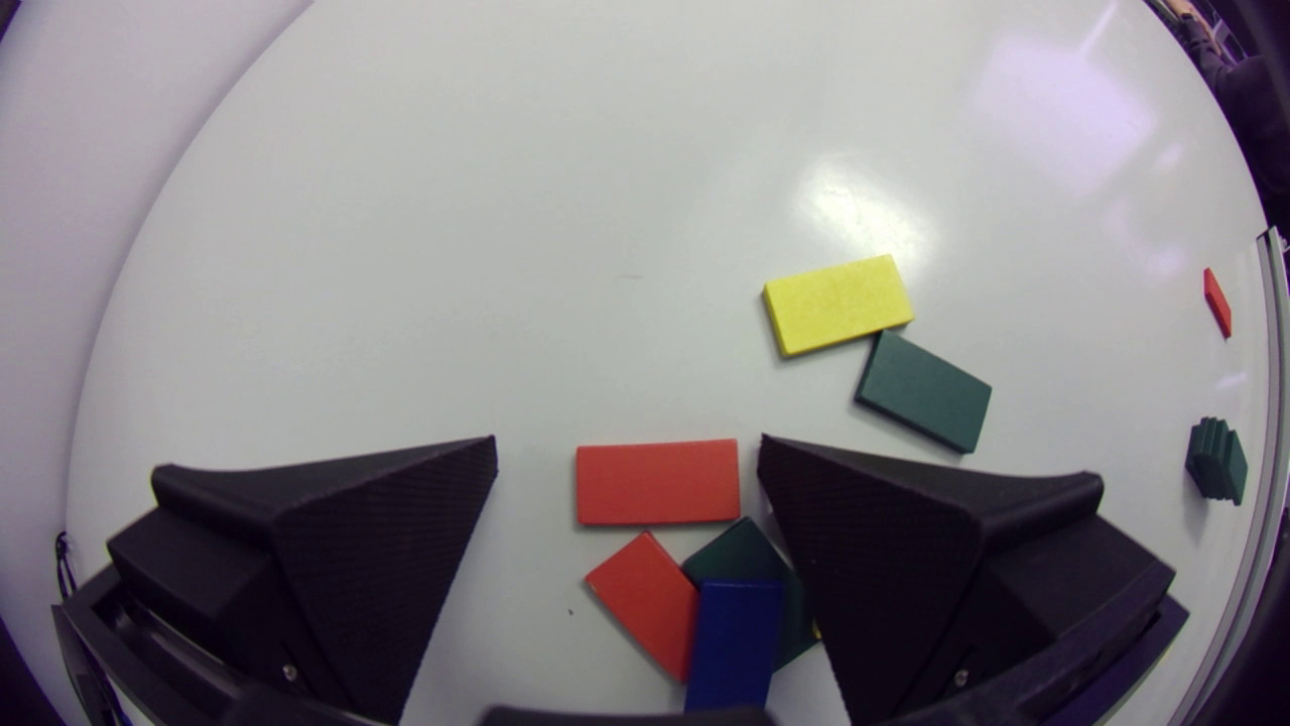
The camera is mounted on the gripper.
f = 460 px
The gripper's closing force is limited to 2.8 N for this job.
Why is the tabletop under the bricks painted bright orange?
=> The tabletop is actually white, not orange.
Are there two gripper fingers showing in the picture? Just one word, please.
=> Yes
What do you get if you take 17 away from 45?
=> It's 28.
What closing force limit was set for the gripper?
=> The closing force limit is 2.8 N.
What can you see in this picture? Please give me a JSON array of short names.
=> ["red bricks", "yellow brick", "dark green bricks", "blue brick", "white table", "black gripper fingers"]
How far is the dark green brick seen at 746,554 from me, looking through this camera in inches? Return JSON.
=> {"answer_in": 4.1}
